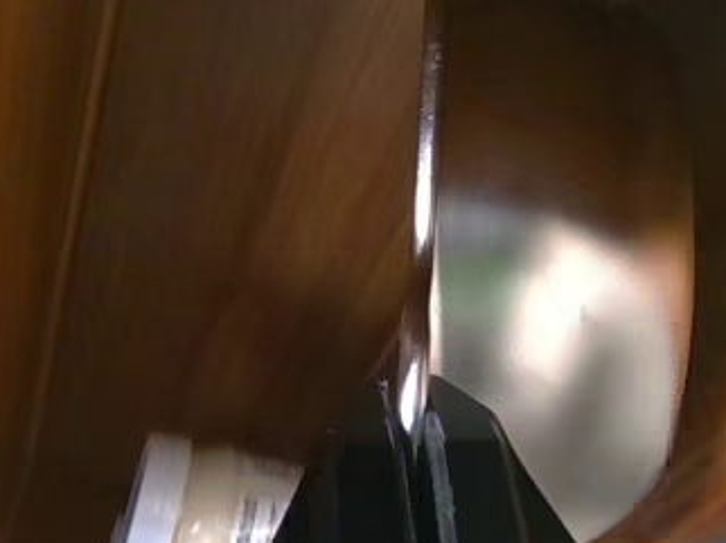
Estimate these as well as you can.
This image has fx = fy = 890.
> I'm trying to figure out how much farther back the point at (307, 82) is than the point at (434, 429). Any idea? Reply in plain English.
Roughly 0.193 meters.
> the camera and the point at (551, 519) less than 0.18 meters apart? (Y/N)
Y
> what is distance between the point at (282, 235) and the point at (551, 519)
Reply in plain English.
Roughly 0.258 meters.
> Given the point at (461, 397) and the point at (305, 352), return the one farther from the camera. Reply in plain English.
The point at (305, 352).
